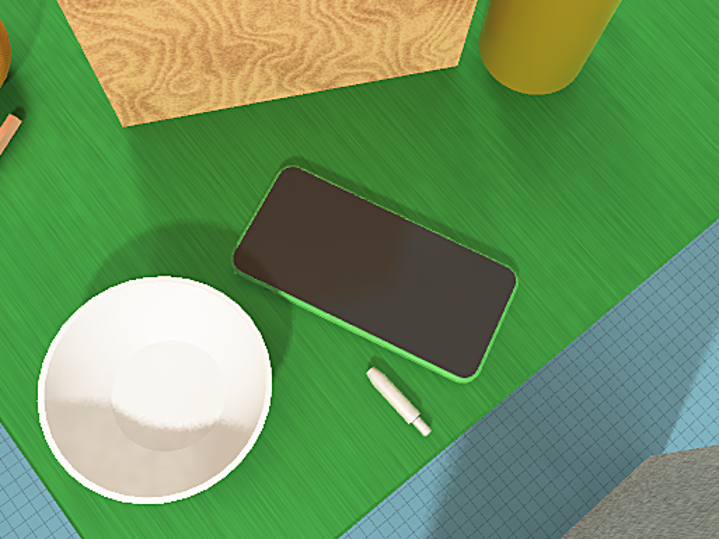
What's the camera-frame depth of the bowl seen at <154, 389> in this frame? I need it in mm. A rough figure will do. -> 408
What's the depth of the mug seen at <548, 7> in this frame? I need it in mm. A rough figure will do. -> 404
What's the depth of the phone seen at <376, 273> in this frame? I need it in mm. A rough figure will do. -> 430
